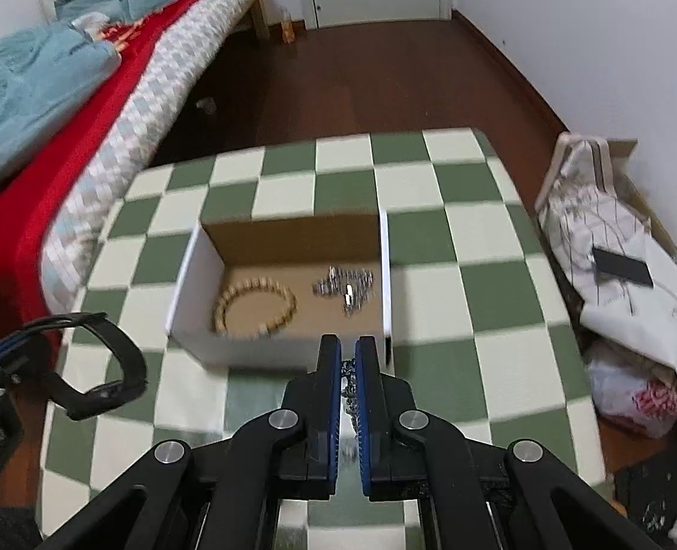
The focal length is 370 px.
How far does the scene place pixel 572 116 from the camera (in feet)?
3.208

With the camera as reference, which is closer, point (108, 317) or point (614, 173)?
point (108, 317)

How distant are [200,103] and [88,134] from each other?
100.0 centimetres

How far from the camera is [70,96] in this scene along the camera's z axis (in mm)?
595

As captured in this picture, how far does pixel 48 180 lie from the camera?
0.484 metres

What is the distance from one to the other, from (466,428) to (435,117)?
4.014 ft

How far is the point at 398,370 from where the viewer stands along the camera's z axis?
31.0 centimetres

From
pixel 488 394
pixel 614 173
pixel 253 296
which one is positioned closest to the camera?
pixel 488 394

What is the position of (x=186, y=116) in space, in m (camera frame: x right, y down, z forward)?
(-0.697, -0.711, 1.465)

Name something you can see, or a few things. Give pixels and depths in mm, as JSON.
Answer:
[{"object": "box", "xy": [284, 289], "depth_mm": 364}]

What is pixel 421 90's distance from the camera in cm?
135.6

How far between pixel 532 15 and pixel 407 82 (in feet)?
2.063

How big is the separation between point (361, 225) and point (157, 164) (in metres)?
1.252

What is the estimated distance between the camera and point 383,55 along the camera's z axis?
1588 mm

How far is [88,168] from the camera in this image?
0.525 m

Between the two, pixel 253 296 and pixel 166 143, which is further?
pixel 166 143

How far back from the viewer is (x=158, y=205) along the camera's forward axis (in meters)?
0.470

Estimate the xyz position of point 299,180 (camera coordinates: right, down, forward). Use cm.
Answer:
(-5.0, -11.9, 45.8)
